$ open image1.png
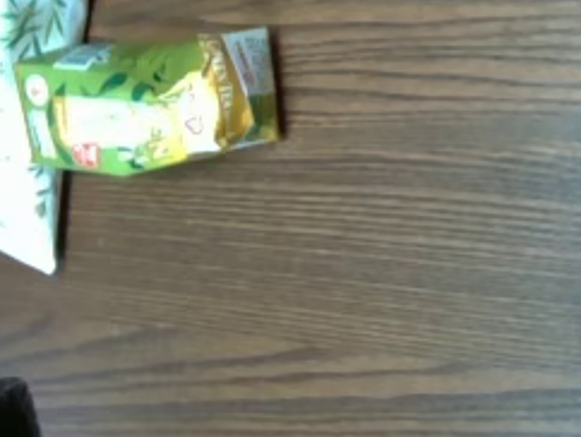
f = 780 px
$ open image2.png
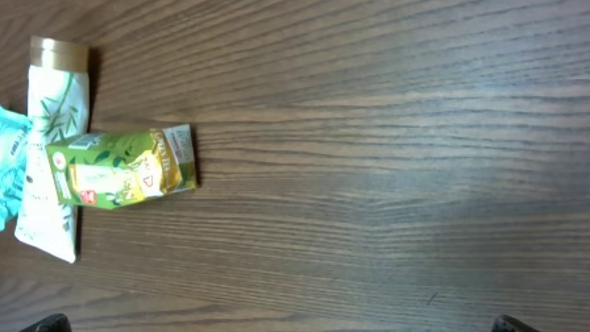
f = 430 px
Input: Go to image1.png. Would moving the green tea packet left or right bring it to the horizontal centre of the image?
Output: right
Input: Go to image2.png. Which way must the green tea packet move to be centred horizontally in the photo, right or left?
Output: right
